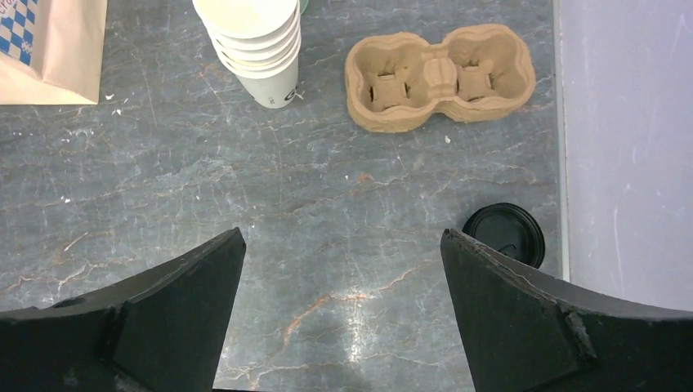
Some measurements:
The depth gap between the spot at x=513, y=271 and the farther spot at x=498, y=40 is 32.3 cm.
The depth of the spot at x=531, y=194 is 46.4 cm.
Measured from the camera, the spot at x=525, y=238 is 42.5 cm away.
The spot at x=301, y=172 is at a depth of 45.6 cm.
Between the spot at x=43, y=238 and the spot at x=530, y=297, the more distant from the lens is the spot at x=43, y=238.
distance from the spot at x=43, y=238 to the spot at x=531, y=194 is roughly 62.1 cm
